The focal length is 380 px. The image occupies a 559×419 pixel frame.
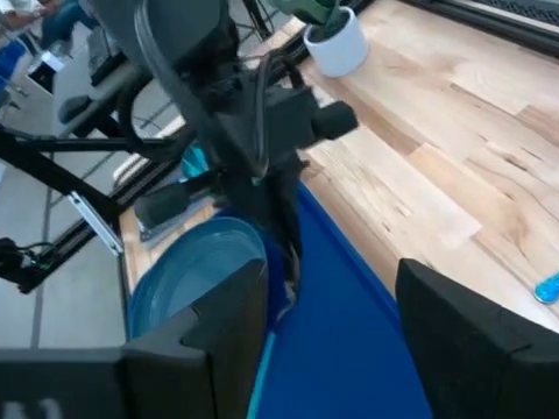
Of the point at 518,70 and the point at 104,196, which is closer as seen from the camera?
the point at 518,70

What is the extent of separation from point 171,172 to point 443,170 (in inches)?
21.99

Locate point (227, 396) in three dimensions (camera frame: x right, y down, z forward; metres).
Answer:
(-0.009, 0.034, 0.068)

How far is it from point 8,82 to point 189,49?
607.8 centimetres

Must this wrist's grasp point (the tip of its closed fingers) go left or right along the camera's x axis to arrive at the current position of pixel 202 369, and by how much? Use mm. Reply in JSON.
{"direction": "left", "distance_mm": 27}

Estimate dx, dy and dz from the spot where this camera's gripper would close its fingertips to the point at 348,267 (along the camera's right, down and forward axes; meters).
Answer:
(0.073, 0.054, 0.367)

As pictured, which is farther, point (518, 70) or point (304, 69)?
point (304, 69)

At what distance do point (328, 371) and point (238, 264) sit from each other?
0.214 m

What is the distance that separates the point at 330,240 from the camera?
51.0 cm

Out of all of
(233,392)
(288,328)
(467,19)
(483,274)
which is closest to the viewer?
(233,392)

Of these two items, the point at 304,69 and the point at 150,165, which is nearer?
the point at 304,69

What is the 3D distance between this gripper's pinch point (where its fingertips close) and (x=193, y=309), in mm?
47

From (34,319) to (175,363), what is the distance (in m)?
3.024

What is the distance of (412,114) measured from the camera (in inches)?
21.81

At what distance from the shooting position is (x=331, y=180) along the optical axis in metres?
0.572

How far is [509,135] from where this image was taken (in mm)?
454

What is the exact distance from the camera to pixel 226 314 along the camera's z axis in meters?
0.071

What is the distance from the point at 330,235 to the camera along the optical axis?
1.668 feet

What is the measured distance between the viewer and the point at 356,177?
548 mm

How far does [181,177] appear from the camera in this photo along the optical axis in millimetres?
786

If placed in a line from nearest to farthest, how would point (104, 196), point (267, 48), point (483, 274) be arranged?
point (483, 274) → point (104, 196) → point (267, 48)

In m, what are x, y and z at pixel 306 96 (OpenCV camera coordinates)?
(0.018, -0.073, 0.243)

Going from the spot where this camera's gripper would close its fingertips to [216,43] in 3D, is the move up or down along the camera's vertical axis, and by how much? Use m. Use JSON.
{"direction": "up", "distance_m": 0.125}

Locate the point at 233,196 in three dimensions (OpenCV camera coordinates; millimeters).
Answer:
(-34, -10, 282)

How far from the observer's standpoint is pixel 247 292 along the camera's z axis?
3.19 inches

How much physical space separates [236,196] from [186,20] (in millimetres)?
121

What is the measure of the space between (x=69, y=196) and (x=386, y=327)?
2.217 feet
